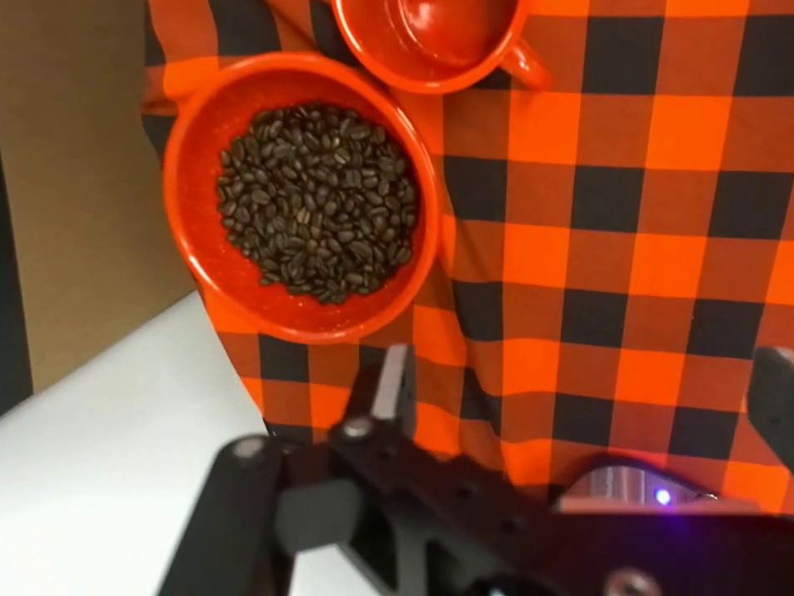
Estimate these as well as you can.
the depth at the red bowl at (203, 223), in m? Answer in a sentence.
The estimated depth of the red bowl at (203, 223) from the camera is 0.375 m.

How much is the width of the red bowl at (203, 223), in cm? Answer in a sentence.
The breadth of the red bowl at (203, 223) is about 16.9 cm.

